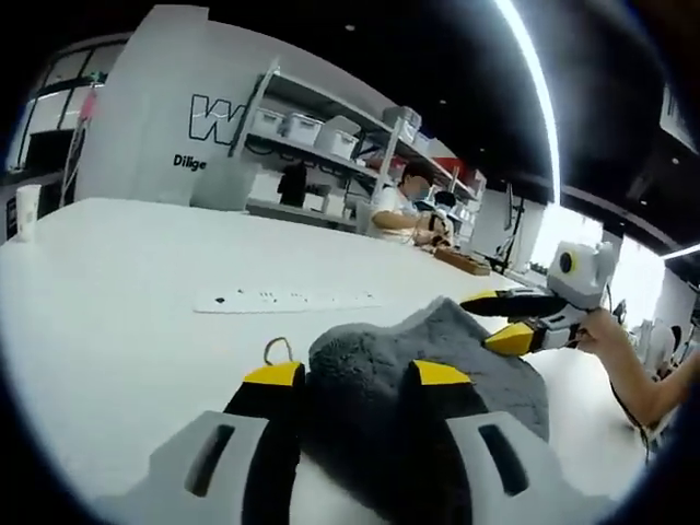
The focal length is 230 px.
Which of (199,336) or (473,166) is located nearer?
(199,336)

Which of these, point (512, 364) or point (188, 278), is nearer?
point (512, 364)

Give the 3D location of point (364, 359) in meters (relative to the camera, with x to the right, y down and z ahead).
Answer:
(0.005, 0.046, 0.104)

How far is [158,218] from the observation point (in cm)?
39.0

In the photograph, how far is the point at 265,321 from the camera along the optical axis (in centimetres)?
20.8

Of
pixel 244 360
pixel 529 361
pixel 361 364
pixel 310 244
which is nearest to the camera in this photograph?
pixel 361 364

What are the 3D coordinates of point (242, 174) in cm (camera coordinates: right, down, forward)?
(-80.9, -64.0, 145.4)

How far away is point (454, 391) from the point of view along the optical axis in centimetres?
7.6

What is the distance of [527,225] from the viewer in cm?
381.9

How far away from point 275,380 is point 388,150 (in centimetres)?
252.8

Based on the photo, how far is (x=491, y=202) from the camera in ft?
13.12

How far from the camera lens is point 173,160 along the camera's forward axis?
1.67m

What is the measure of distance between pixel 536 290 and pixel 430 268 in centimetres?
58.6

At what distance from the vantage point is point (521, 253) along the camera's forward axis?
387.7 cm

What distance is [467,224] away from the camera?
391.7 cm

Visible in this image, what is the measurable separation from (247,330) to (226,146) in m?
2.55

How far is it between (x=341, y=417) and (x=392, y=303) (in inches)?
10.98

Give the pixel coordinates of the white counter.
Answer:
[120, 272]
